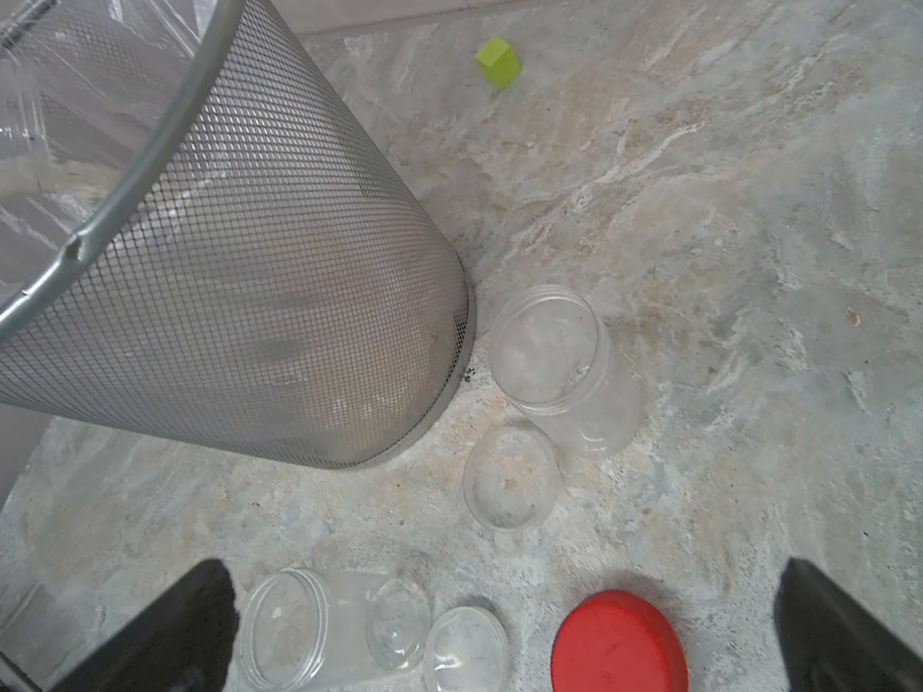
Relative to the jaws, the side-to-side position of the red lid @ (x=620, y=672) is seven centimetres right.
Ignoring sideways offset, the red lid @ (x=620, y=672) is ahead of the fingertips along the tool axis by eleven centimetres.
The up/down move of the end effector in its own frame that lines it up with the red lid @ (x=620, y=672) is twenty-two centimetres down.
